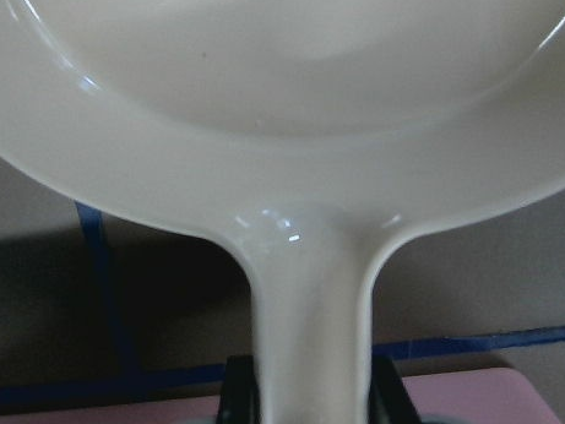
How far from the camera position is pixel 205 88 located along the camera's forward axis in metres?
0.190

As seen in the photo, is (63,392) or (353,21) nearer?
(353,21)

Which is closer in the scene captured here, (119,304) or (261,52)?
(261,52)

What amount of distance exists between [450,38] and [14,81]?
0.450 feet

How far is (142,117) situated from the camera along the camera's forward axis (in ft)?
0.625

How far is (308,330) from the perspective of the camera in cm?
14.3

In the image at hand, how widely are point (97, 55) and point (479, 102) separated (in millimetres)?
129

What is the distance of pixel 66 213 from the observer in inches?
9.04

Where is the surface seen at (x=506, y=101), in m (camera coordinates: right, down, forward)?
(0.073, -0.036, 0.183)

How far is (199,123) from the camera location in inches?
7.61

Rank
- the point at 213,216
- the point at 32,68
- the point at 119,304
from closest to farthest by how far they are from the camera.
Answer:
1. the point at 213,216
2. the point at 32,68
3. the point at 119,304

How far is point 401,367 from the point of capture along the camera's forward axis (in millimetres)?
257

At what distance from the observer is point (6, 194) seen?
0.742ft

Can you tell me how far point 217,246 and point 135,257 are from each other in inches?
1.38

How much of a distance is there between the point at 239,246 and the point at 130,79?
0.265 feet

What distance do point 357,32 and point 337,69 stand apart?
0.044 feet

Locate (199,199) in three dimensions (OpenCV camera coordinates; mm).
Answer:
(-23, -4, 154)

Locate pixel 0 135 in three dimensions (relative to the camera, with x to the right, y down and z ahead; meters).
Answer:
(-0.072, -0.020, 0.143)

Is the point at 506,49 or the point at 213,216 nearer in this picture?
the point at 213,216

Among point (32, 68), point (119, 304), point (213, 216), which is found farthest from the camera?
point (119, 304)

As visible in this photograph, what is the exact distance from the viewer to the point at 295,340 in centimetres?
14.2

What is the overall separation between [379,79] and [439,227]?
0.217 feet

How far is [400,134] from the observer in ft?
0.626
